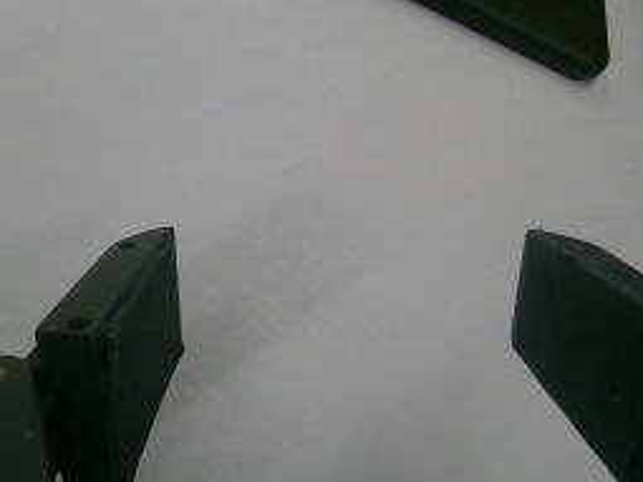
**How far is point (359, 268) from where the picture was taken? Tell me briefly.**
Approximately 16.4 centimetres.

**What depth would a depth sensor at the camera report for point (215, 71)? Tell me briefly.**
17.1 centimetres from the camera.

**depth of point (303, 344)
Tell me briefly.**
Roughly 14.8 centimetres.

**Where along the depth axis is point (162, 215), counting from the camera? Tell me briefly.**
Depth: 14.6 centimetres.

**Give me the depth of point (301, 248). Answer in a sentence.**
The depth is 15.9 centimetres.

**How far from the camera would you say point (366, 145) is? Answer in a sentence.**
Its depth is about 18.3 centimetres.

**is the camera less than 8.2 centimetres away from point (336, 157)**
No

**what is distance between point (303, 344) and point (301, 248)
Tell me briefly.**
roughly 2.8 centimetres

